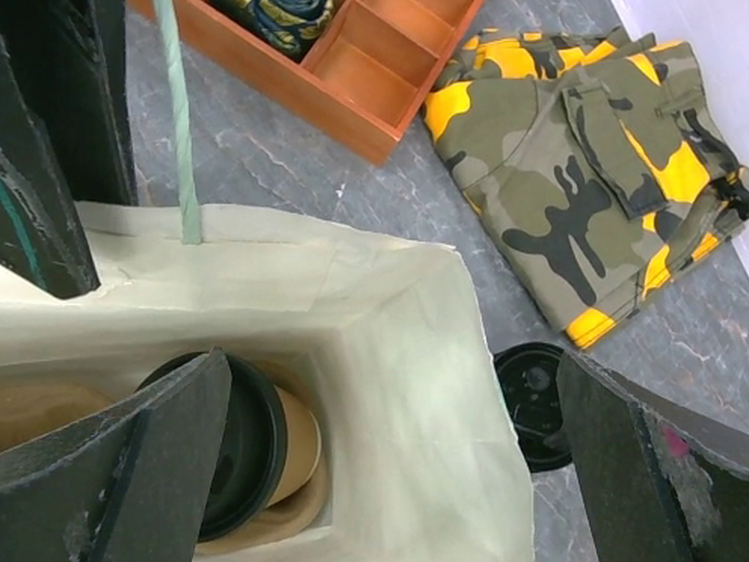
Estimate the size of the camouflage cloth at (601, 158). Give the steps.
Physical span: about 26.8 cm
Endpoints: (517, 34), (679, 271)
Span in the image = sqrt((679 - 517)^2 + (271 - 34)^2) = 287 px
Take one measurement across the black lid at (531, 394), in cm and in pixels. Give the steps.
Physical span: about 8.9 cm
Endpoints: (527, 343), (538, 471)
Span in the image = sqrt((538 - 527)^2 + (471 - 343)^2) = 128 px
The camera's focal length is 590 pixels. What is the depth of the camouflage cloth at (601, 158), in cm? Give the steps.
Depth = focal length * physical span / span in the image = 590 * 26.8 / 287 = 55.1 cm
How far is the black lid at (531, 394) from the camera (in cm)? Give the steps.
Depth = focal length * physical span / span in the image = 590 * 8.9 / 128 = 41.0 cm
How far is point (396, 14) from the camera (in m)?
0.53
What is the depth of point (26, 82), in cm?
12.3
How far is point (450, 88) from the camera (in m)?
0.49
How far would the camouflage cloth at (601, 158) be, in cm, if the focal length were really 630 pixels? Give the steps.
Depth = focal length * physical span / span in the image = 630 * 26.8 / 287 = 58.8 cm
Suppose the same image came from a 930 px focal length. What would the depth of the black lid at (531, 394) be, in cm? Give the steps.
Depth = focal length * physical span / span in the image = 930 * 8.9 / 128 = 64.7 cm
